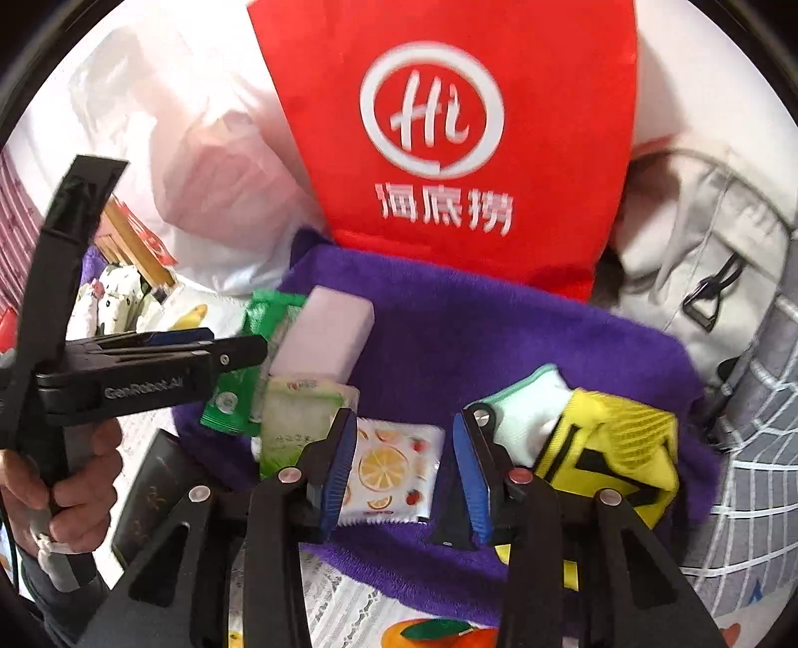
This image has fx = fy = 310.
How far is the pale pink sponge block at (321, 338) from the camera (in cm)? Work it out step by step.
Real span ≈ 5.4 cm
Endpoints: (292, 325), (359, 356)
Apparent span = √((359 - 292)² + (356 - 325)²) = 74 px
Distance from the camera = focal length · real span / apparent span = 310 · 5.4 / 74 = 22.6 cm
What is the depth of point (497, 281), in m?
0.211
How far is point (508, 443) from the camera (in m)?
0.169
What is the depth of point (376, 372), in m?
0.223
